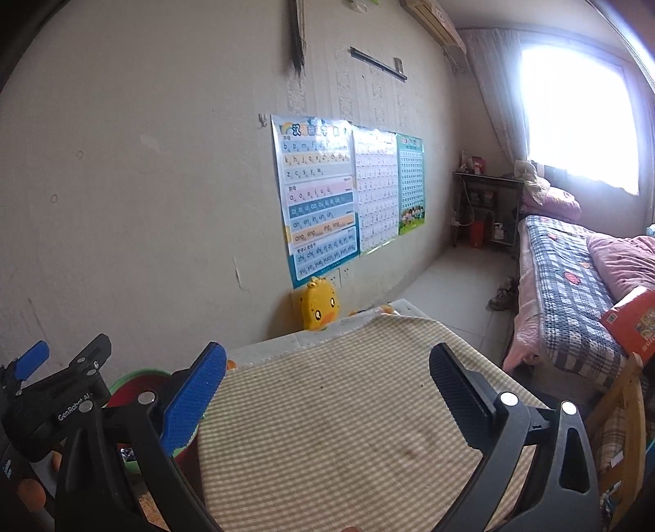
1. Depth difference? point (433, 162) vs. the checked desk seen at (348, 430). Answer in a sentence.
Seen from the camera, point (433, 162) lies further off than the checked desk seen at (348, 430) by about 1271 mm.
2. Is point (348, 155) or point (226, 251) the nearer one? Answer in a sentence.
Between point (348, 155) and point (226, 251), the one more in the foreground is point (226, 251).
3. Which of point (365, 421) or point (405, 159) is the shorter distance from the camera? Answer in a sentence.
Between point (365, 421) and point (405, 159), the one that comes first in depth is point (365, 421).
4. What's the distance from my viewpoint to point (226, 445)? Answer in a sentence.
Looking through the camera, point (226, 445) is about 300 mm away.
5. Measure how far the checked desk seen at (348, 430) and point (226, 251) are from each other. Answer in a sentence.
Measured point to point, the checked desk seen at (348, 430) and point (226, 251) are 542 mm apart.
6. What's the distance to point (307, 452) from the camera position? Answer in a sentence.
Point (307, 452) lies at roughly 295 mm from the camera.
